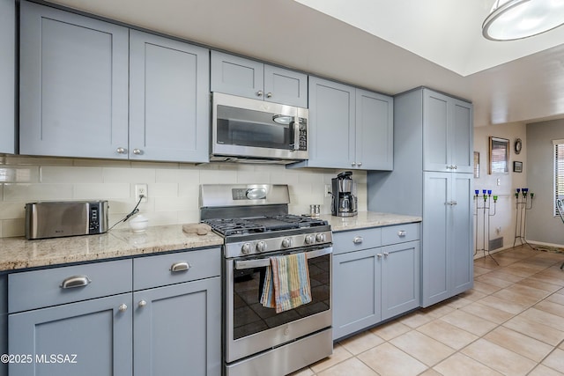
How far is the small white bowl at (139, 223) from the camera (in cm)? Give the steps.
Edge pixels: (129, 223), (148, 223)
Real size ~ 11.5 cm
Size in pixels = 148 - 129 = 19 px
Focal length ~ 270 px
Depth = focal length * real size / size in pixels = 270 * 11.5 / 19 = 163.4 cm
